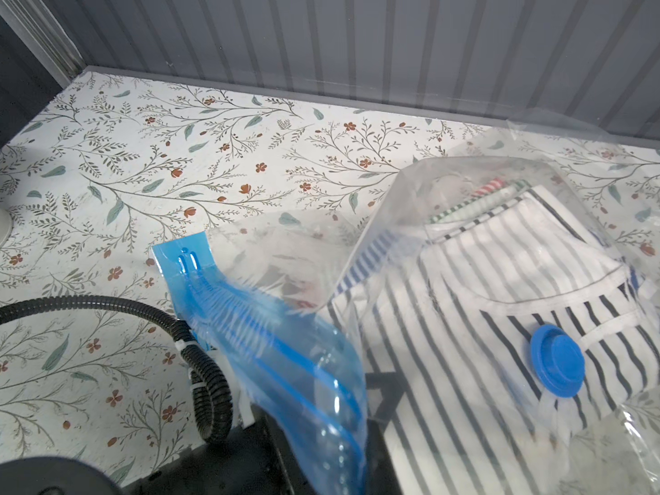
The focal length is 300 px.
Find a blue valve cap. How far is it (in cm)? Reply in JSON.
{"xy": [556, 362], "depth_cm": 23.6}
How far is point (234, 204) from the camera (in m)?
0.398
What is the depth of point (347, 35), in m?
0.439
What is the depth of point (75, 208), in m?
0.396
